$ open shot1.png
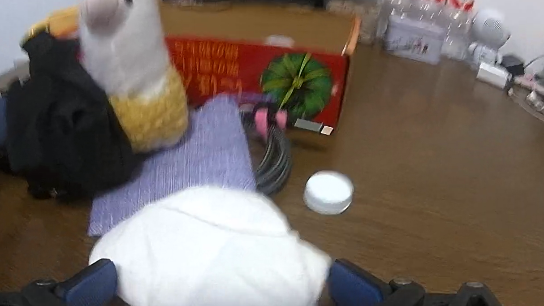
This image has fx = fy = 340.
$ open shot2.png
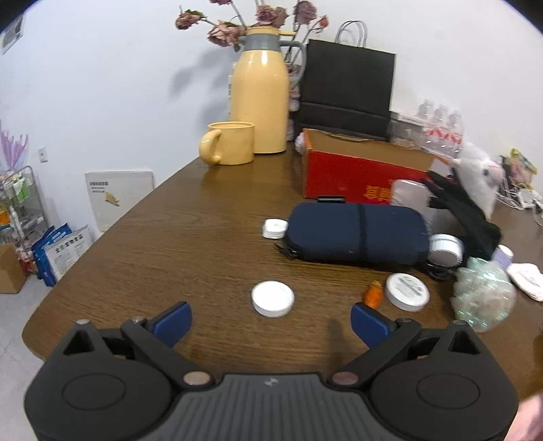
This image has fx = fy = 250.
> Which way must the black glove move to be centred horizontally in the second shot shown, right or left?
left
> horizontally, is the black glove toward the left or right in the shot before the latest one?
left
